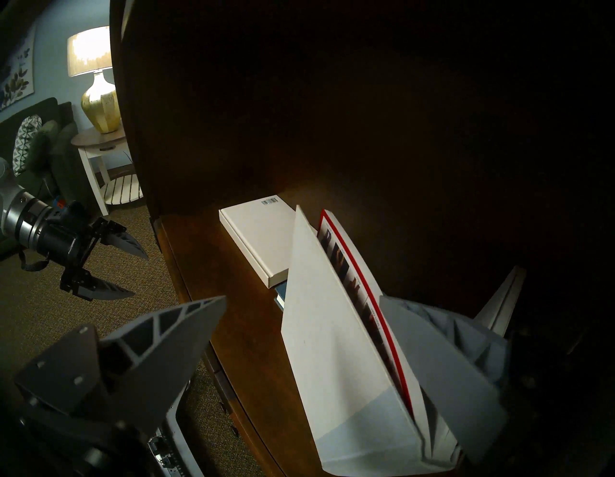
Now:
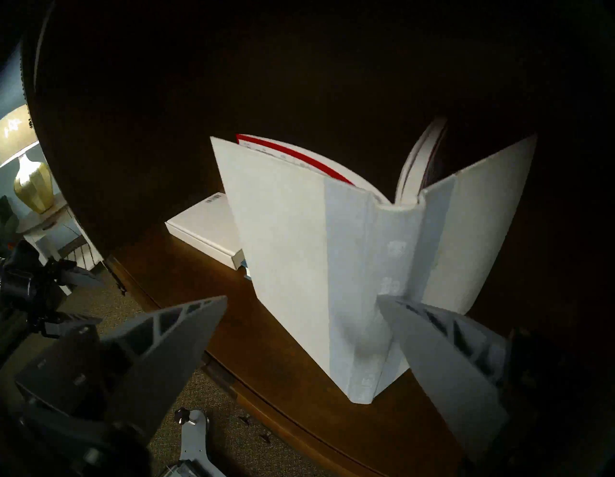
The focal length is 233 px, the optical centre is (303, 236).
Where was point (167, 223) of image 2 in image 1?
[221, 212]
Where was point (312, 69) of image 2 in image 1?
[415, 141]
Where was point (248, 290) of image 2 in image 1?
[274, 317]
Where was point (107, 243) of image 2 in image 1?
[159, 208]
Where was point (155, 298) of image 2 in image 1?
[188, 287]
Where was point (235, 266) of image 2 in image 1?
[268, 285]
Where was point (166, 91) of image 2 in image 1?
[260, 83]
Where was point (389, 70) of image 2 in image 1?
[494, 185]
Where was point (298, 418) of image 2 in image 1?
[275, 454]
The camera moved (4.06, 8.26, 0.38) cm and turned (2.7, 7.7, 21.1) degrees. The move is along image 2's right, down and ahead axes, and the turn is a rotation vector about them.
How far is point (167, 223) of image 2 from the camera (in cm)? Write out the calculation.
Match in image 1: (221, 212)
Lens distortion: small
Corrected for the turn = (221, 212) rotated by (-2.7, -7.7, -21.1) degrees = (183, 261)
Shift in y = 261 − 223 = 38 px
Pixels from centre = 261 − 236 = 25 px
Depth = (focal length × move down − pixels from centre × move ahead) ÷ shift = (233 × 8.26 − 25 × 0.38) ÷ 38 = (1924.58 − 9.5) ÷ 38 = 1915.08 ÷ 38 = 50.4 cm
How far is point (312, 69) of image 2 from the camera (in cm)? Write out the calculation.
Match in image 1: (415, 141)
Lens distortion: too large to triangulate
Depth ≈ 28.9 cm
